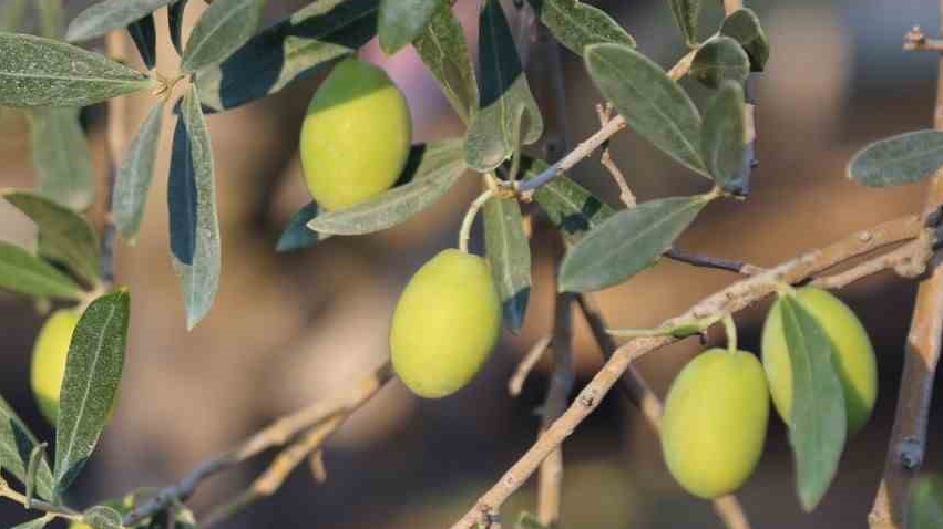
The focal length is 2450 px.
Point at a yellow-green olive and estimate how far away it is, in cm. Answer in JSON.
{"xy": [716, 422], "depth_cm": 35.7}
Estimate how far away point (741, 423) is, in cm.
35.7
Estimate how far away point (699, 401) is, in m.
0.36
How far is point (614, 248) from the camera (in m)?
0.35
